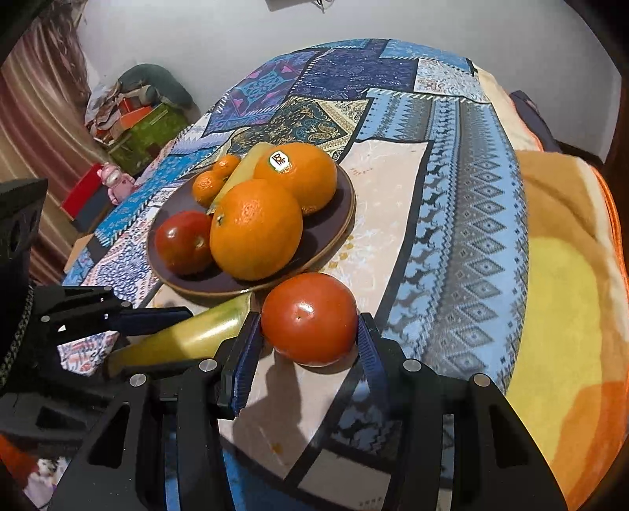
Reading the scene right to left like a line of text, which comes first, the red tomato at pixel (309, 315) or the banana-like yellow fruit at pixel (195, 337)?
=> The red tomato.
If the picture stays fixed, which way must the frame move to put the patterned cloth at pixel (433, 256) in the centre, left or right?
=> Right.
